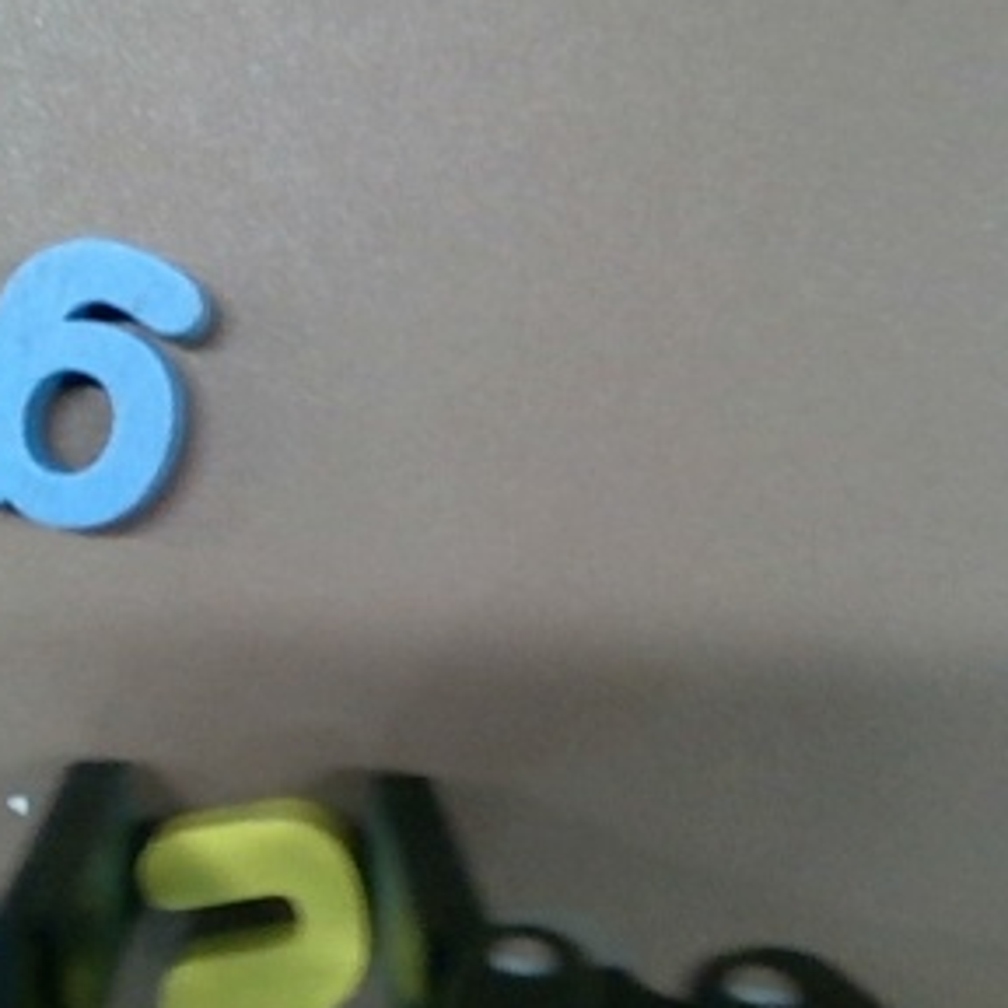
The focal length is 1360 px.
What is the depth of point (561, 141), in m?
0.161
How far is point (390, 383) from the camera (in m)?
0.161
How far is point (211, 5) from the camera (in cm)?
16.4
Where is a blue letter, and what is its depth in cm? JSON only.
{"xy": [43, 341], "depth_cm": 15.4}
